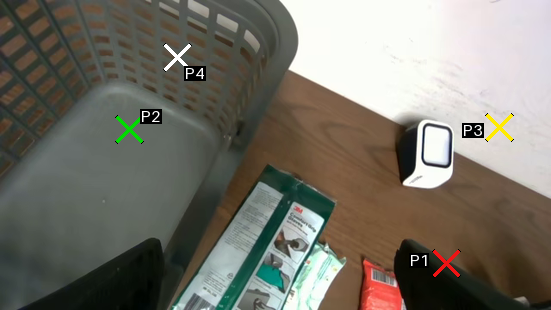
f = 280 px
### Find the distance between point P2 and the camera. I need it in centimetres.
43.6

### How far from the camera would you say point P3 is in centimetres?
56.9

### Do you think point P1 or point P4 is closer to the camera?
point P1

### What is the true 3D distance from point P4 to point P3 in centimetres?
62.7

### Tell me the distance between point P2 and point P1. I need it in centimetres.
46.1

